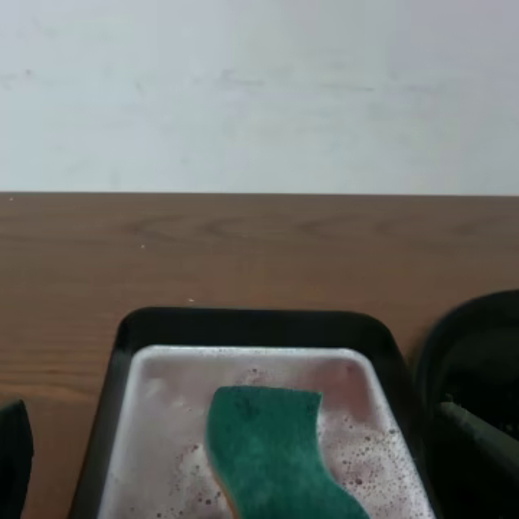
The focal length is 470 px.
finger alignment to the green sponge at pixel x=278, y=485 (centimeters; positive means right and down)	[2.4, 12.9]
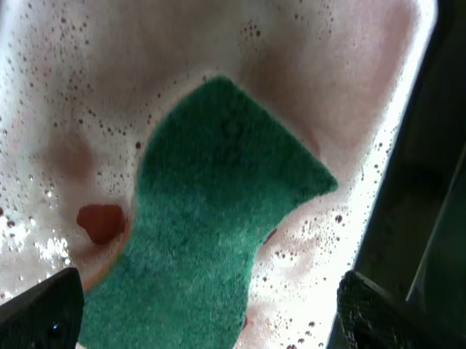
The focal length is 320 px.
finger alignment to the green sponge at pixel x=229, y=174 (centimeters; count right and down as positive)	[0.7, -2.1]
